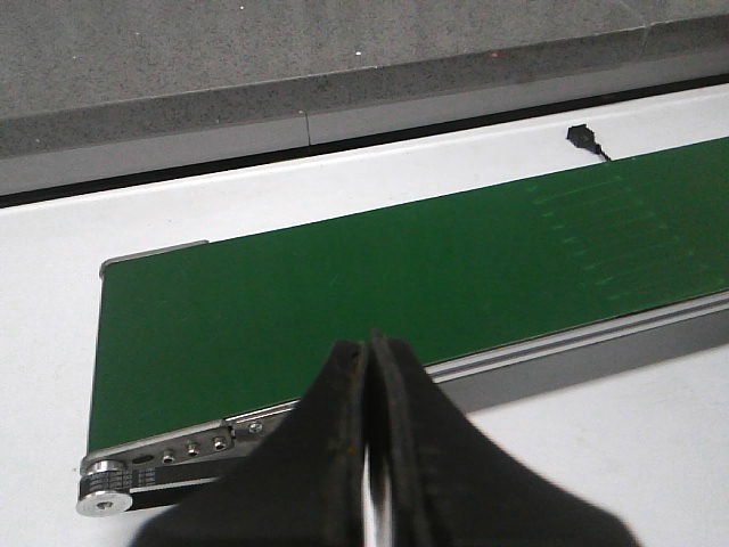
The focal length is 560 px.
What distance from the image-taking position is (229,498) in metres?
0.063

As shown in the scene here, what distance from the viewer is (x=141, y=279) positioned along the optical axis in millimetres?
403

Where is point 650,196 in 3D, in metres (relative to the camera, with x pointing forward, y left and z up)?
(0.441, -0.224, 0.041)

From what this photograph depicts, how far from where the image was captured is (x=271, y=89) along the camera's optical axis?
548mm

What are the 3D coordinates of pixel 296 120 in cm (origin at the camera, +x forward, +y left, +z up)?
(58.7, 7.2, 13.4)

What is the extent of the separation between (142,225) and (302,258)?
0.713 ft

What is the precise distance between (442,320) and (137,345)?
0.199 metres

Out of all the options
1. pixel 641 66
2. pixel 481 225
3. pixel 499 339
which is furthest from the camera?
pixel 641 66

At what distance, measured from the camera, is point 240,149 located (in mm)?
600

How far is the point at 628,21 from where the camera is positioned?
23.71 inches

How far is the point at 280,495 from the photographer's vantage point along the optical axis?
64mm

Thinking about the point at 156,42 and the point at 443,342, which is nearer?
the point at 443,342

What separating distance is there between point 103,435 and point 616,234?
36.6 centimetres

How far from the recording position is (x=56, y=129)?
0.530m

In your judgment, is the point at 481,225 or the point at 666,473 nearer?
the point at 666,473

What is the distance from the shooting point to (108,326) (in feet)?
1.231

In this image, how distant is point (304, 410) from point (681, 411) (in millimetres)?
387

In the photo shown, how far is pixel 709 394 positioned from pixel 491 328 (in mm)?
172

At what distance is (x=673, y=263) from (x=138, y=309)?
1.219 ft

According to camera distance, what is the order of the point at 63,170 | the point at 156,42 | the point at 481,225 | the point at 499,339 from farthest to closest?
the point at 156,42
the point at 63,170
the point at 481,225
the point at 499,339

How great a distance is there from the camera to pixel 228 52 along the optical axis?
586mm

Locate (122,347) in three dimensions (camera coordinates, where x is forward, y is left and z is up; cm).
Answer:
(36.4, 15.7, -6.4)

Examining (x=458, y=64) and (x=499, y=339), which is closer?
(x=499, y=339)
